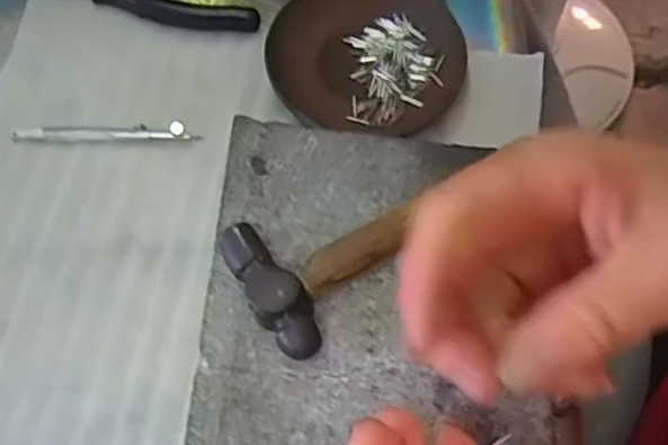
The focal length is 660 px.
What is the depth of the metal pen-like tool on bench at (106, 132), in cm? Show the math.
Opposite edges: (10, 135), (189, 131)
True size: about 10.3 cm
Size in pixels = sqrt((189 - 10)^2 + (135 - 131)^2) = 179 px
Distance from the camera = focal length * true size / size in pixels = 660 * 10.3 / 179 = 38.0 cm
